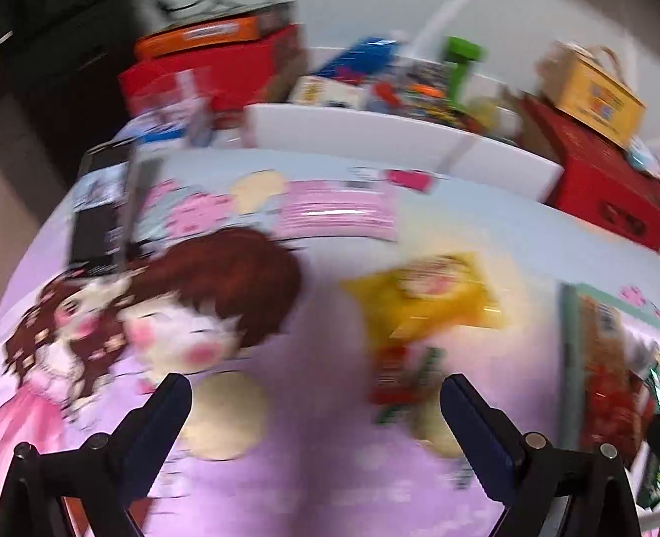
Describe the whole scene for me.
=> A table is covered with a pastel cloth or mat printed with a cartoon couple, and a yellow packet, a pink packet and some smaller wrapped items lie on it. Red boxes and a white container full of assorted things stand along the back, with a phone-like object at the left and a tray of packets at the right. The dark jaws of a gripper reach in from the bottom, and the image is a little blurry.
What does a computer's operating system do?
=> It manages the computer's hardware and lets other programs run on it.
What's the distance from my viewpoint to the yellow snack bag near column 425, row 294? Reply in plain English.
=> Measured from the camera, the yellow snack bag near column 425, row 294 is 185 mm away.
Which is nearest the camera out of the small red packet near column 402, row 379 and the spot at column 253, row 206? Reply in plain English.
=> Looking at the small red packet near column 402, row 379 and the spot at column 253, row 206, the camera sits closer to the small red packet near column 402, row 379.
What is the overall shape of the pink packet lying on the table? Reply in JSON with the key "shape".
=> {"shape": "rectangular"}
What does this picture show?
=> A two-jawed black gripper is held over a table with a cartoon-printed purple cover, where several small packets are lying.
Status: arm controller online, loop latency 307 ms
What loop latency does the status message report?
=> 307 ms
